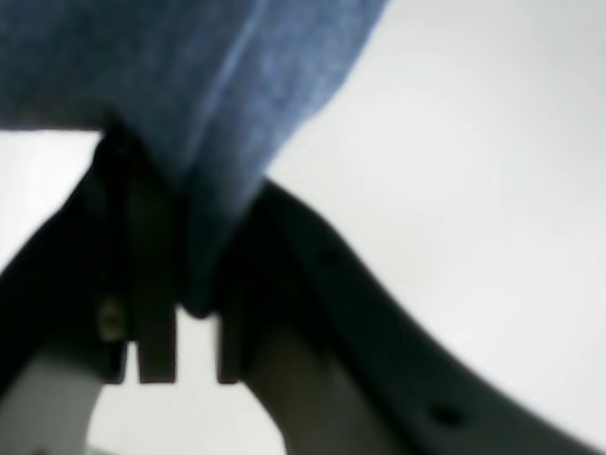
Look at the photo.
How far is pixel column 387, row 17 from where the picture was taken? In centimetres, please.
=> ~18.9 centimetres.
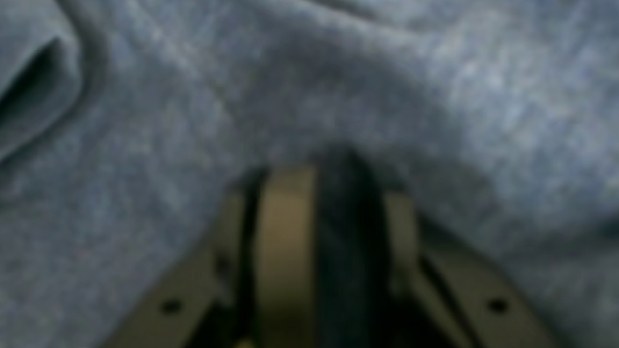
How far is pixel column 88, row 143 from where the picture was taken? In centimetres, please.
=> ~14.6 centimetres.
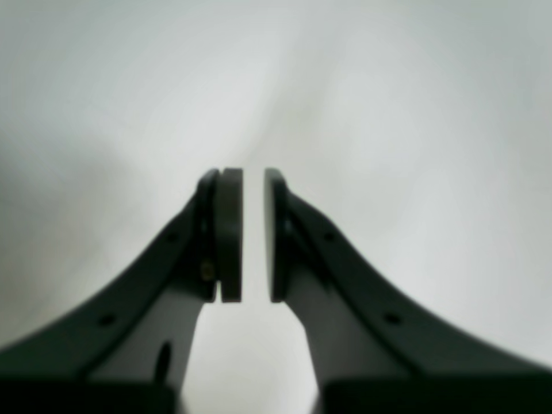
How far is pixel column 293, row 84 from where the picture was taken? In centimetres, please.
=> ~26.9 centimetres.
